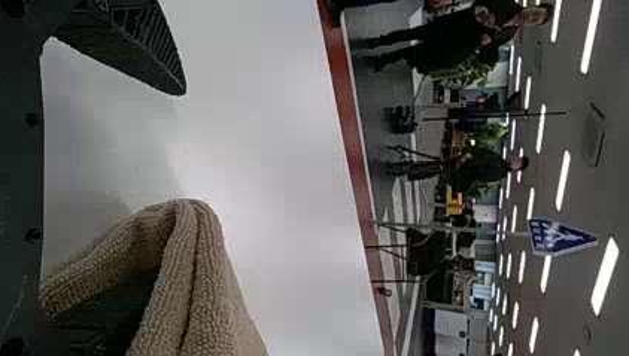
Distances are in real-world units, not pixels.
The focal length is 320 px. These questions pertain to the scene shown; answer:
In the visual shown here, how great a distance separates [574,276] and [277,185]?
583.2 cm

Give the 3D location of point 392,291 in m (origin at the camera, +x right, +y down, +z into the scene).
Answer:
(1.067, 1.548, 4.398)

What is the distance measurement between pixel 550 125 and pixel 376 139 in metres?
4.591

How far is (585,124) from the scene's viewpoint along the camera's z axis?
4760mm

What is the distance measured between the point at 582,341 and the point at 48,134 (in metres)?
5.925

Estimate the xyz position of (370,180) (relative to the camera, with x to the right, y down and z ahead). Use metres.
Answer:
(0.589, 0.032, 3.414)

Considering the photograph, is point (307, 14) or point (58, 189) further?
point (307, 14)

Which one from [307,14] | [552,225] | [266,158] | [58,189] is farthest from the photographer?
[552,225]

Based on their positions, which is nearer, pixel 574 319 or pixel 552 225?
pixel 552 225

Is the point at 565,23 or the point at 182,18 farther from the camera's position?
the point at 565,23

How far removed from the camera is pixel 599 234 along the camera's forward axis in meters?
4.175

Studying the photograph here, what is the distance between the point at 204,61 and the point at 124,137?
0.089 metres

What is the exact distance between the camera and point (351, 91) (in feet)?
9.497

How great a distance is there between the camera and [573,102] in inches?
205.83

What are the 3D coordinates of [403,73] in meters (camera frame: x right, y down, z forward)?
(1.347, -1.586, 4.889)

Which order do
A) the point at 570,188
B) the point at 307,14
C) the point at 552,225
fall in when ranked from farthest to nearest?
the point at 570,188, the point at 552,225, the point at 307,14

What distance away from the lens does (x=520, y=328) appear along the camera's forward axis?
5.974 meters

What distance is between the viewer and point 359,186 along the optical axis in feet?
10.347

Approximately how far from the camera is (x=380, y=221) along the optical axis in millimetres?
3776

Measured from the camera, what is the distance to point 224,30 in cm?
25.8

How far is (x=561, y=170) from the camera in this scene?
5.527 m

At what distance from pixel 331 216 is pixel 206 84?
278mm

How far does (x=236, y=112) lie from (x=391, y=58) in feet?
11.861
